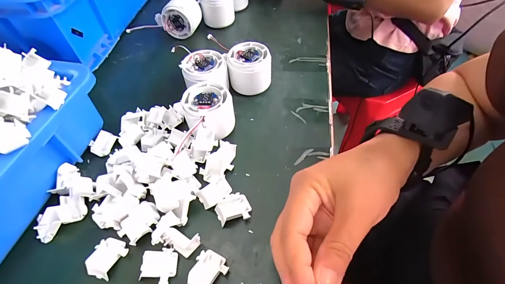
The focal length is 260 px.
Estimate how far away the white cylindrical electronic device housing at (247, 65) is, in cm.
36.5
